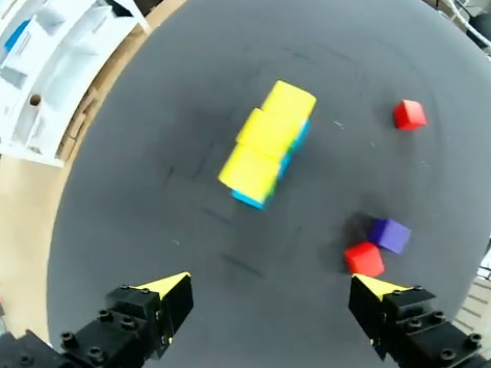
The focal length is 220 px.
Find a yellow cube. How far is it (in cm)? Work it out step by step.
Location: (250, 172)
Endpoints: (228, 161), (273, 183)
Size in pixels = sqrt((273 - 228)**2 + (183 - 161)**2) = 50 px
Actual size ~ 3.6 cm
Depth = focal length * actual size / size in pixels = 220 * 3.6 / 50 = 15.8 cm
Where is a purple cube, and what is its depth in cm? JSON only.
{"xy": [388, 233], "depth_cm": 20.5}
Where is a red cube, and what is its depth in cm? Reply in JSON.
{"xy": [362, 257], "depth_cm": 20.4}
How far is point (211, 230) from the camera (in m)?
0.24
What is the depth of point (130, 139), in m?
0.24
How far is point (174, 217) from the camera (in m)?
0.24
